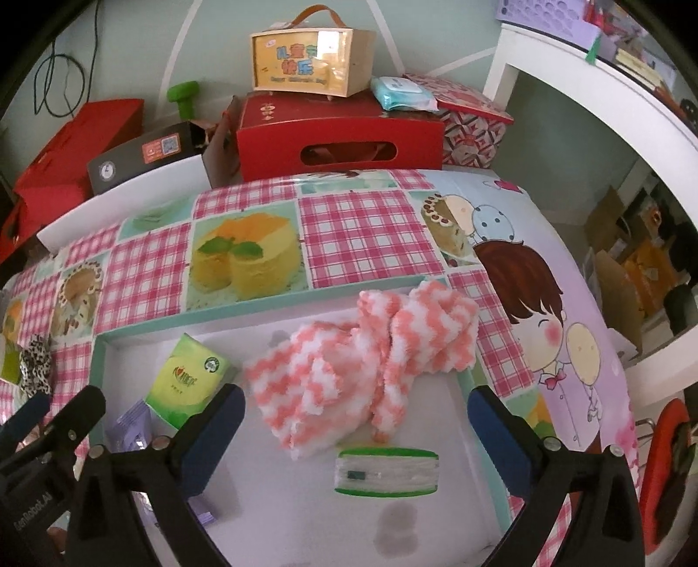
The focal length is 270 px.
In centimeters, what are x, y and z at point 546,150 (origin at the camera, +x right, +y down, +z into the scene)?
(69.5, -56.8, 65.1)

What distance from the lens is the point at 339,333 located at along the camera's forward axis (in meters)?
0.181

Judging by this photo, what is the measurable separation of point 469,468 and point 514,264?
207mm

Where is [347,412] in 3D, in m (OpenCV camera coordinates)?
(-0.004, 0.064, 0.154)

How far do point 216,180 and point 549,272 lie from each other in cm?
45.6

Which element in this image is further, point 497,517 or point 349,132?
point 349,132

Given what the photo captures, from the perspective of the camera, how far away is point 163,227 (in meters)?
0.242

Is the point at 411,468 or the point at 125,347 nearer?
the point at 411,468

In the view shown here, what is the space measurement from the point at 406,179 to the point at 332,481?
32.8cm

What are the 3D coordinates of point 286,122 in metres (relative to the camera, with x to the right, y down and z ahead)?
(-0.095, -0.262, 0.304)

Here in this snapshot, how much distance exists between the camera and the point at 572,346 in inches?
7.92

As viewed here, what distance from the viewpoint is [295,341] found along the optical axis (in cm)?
18.9

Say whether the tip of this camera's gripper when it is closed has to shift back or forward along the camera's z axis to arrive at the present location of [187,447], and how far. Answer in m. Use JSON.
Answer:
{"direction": "back", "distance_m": 0.068}

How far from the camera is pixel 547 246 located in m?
0.266

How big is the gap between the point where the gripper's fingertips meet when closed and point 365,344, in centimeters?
3.1

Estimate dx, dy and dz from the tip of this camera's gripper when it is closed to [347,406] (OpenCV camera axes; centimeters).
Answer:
(-0.5, 2.3, 2.4)

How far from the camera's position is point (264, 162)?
12.95 inches

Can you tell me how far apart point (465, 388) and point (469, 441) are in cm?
4.2

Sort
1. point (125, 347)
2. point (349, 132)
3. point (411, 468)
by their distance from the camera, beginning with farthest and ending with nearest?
point (349, 132) > point (125, 347) > point (411, 468)

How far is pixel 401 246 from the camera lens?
0.251 m

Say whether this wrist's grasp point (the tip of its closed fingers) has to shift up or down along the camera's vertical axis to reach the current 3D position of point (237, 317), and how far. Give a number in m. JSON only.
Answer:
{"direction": "up", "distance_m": 0.029}

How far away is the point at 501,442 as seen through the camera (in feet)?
0.237

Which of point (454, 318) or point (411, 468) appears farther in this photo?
point (454, 318)

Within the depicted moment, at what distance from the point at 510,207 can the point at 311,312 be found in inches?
11.66

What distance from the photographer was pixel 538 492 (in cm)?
4.3

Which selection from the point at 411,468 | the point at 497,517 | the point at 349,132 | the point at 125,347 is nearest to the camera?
the point at 411,468

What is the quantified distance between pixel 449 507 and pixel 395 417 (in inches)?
3.37
